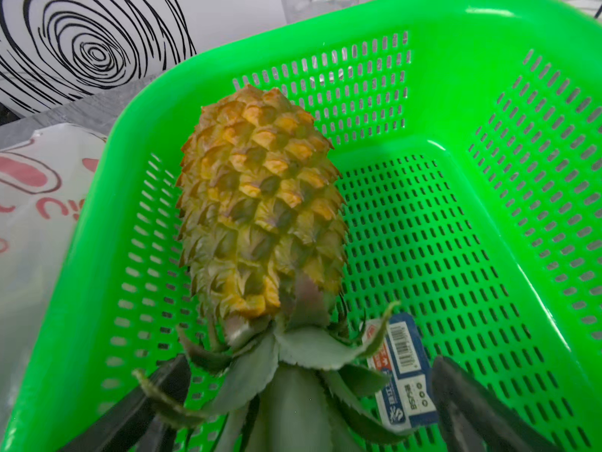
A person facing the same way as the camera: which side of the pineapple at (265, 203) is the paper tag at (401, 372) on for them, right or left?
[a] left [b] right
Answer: [b]
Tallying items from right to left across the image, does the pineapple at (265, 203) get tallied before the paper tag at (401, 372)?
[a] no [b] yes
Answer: [a]
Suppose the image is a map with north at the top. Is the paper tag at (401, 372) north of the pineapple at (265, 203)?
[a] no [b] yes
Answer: [a]
